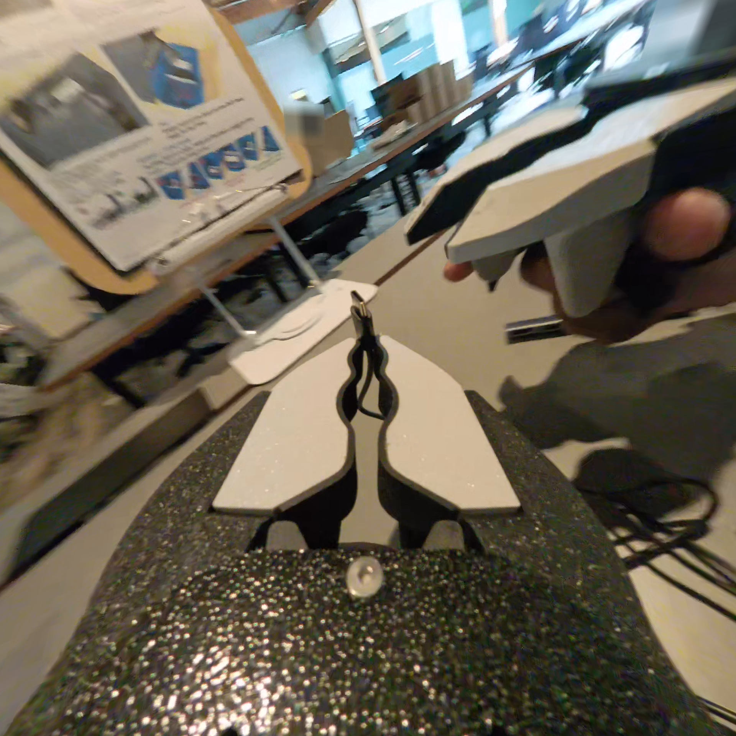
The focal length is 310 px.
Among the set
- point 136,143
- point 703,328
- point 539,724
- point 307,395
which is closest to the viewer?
point 539,724

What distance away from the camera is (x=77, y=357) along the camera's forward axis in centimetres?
133.9

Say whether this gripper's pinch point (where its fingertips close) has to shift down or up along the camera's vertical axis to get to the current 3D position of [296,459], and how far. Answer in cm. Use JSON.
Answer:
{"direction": "down", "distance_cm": 3.2}

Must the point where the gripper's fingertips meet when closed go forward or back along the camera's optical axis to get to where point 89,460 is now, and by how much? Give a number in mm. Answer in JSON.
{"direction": "forward", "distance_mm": 285}

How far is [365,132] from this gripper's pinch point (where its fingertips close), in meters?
4.483

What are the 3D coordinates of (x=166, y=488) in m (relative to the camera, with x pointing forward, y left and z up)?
(0.067, 0.044, -0.026)

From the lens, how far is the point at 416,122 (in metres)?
2.209

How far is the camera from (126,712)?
37mm

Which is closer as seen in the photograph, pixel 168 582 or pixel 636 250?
pixel 168 582

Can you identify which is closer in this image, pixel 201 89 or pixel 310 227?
pixel 201 89

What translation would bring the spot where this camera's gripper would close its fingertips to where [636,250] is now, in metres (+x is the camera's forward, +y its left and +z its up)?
(-0.034, -0.096, 0.032)

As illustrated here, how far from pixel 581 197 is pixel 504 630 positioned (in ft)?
0.334

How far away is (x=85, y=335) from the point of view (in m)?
1.658

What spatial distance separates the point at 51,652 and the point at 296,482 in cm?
33.2

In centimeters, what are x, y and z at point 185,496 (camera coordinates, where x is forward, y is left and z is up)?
(6.5, 3.9, -2.7)

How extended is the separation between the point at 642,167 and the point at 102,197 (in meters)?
0.477

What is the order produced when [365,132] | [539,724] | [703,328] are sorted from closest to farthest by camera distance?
1. [539,724]
2. [703,328]
3. [365,132]

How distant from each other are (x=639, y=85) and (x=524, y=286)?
22.1cm

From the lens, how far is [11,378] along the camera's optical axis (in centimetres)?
408.1

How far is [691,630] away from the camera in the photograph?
12.2 centimetres

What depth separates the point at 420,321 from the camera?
35.4 centimetres

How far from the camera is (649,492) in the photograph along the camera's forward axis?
159 millimetres

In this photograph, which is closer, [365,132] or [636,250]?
[636,250]

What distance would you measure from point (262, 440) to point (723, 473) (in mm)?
219

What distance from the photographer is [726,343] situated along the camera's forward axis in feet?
0.651

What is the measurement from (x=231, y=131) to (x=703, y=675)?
0.594 metres

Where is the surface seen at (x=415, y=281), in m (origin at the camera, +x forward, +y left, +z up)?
(0.432, -0.067, 0.121)
